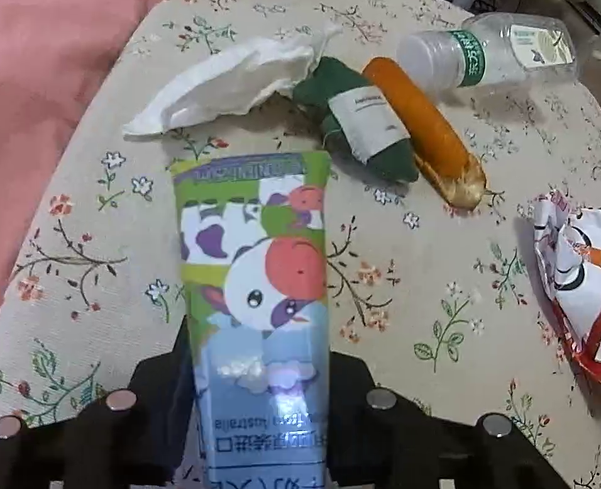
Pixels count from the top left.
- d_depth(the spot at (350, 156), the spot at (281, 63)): 31 millimeters
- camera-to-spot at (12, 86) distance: 125 millimeters
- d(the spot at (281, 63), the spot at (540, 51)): 207 millimeters
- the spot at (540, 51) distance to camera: 219 millimeters
